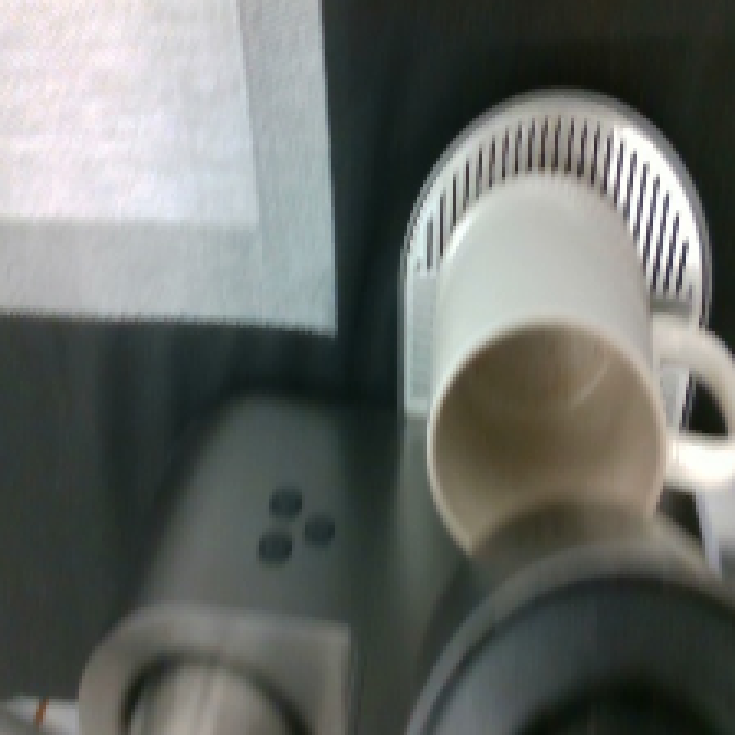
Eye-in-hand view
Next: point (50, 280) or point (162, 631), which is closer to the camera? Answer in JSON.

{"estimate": "point (162, 631)"}

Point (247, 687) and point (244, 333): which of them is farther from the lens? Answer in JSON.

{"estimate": "point (244, 333)"}

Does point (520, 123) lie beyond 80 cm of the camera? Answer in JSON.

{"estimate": false}

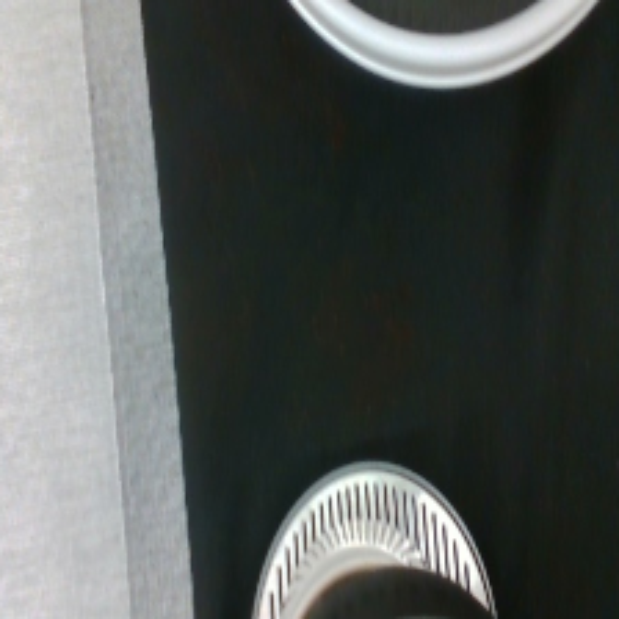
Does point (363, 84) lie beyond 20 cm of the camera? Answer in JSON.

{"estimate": true}

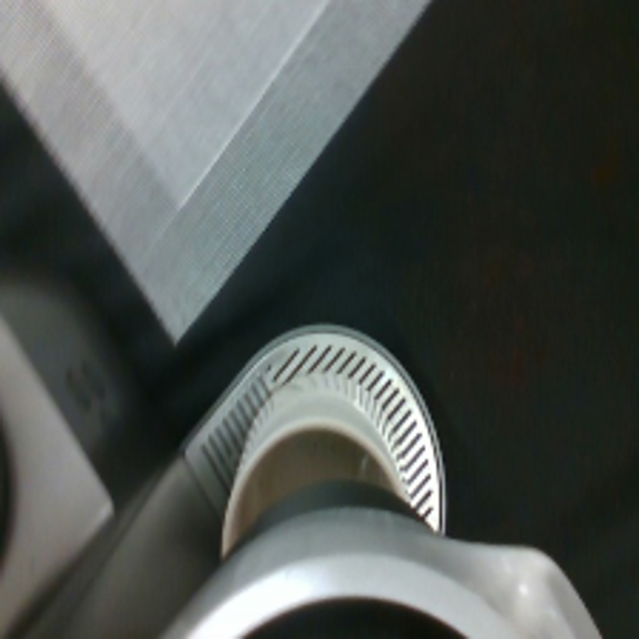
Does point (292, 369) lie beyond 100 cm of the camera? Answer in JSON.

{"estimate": false}

